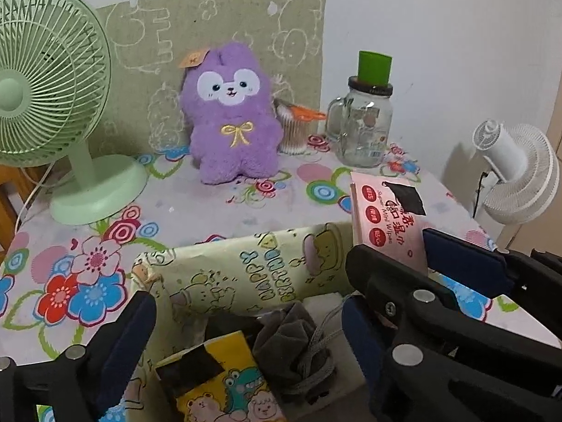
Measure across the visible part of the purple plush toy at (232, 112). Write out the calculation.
Physical size ~ 12.2 cm
Edges: (189, 122), (271, 105)
Size in the image = sqrt((271 - 189)**2 + (122 - 105)**2) = 84 px
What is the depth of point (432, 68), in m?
0.472
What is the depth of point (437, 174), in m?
0.679
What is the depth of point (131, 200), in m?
0.383
